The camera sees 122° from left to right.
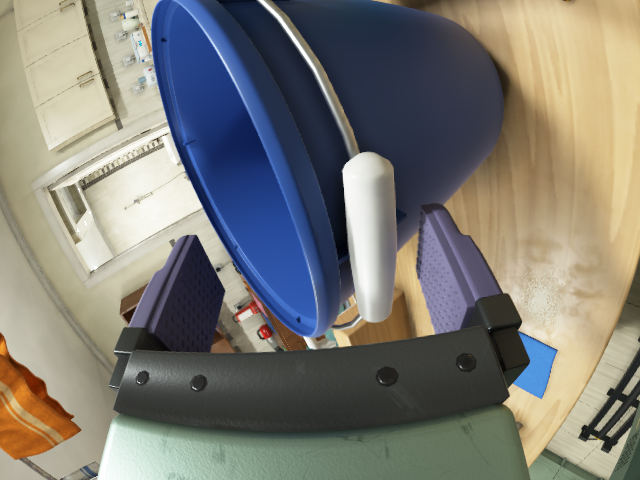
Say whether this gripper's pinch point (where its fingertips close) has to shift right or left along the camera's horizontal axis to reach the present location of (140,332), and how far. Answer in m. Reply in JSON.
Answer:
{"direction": "left", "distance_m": 0.054}

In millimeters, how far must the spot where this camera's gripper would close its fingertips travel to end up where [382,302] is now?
41

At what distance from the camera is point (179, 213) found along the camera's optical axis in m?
5.244

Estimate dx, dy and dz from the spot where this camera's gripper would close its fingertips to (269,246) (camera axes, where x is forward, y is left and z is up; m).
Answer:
(0.205, 0.053, -0.002)

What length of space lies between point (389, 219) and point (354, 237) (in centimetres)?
1.6

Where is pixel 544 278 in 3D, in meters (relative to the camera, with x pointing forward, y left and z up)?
(0.289, -0.269, -0.046)

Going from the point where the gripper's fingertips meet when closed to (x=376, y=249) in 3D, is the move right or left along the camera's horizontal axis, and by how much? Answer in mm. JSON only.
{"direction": "right", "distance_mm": 26}

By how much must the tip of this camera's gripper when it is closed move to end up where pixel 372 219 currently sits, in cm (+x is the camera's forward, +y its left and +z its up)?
(-2.5, -2.3, 1.3)

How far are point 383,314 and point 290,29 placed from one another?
132 millimetres

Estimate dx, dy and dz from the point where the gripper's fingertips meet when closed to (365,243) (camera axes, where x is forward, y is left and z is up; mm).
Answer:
(-18, -21, 4)

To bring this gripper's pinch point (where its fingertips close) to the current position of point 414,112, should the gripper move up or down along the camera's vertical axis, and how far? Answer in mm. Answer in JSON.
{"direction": "up", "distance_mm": 74}

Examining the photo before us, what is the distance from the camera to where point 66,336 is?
1.825 m

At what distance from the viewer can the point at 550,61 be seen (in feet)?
0.576

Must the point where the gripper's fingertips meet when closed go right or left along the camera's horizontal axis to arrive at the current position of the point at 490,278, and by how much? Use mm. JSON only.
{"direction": "right", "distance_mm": 55}

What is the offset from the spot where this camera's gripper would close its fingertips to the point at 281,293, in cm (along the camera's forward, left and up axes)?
(15.8, 3.4, -4.7)

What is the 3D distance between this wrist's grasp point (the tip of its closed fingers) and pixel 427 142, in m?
0.093

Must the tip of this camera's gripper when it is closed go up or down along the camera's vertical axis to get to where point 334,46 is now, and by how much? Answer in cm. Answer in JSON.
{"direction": "up", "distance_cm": 9.5}

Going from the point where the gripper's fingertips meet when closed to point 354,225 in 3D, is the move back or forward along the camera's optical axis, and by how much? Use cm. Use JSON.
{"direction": "back", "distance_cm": 2.0}

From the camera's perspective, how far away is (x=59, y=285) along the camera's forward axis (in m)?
1.924

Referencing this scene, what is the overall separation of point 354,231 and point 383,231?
11 millimetres
